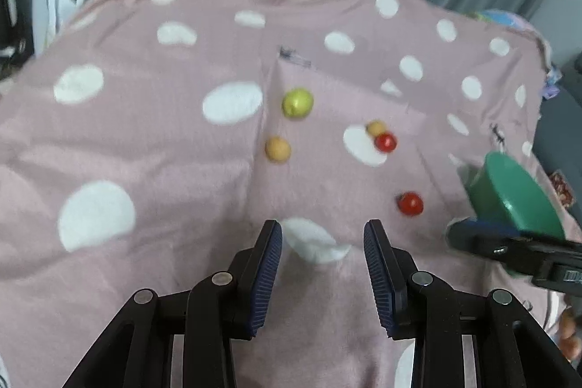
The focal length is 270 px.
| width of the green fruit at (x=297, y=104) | 3.8 cm |
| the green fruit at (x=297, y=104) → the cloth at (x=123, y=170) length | 21.1 cm |
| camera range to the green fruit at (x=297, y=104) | 32.6 cm |
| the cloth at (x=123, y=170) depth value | 18.3 cm |
